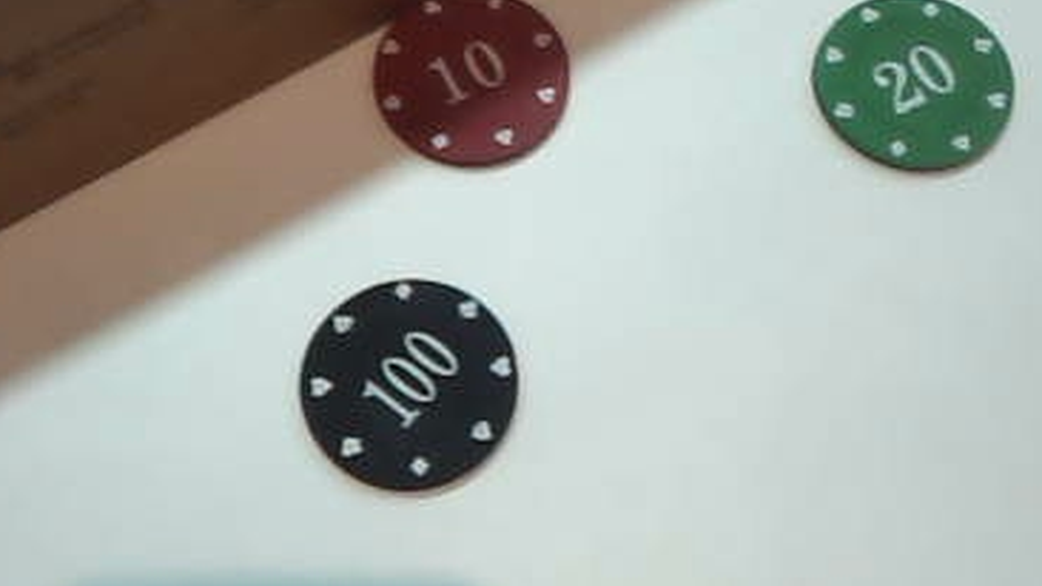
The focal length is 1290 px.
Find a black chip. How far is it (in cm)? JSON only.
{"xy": [411, 365], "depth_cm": 22.8}
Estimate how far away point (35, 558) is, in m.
0.215
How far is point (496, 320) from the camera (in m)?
0.232
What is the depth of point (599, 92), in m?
0.251
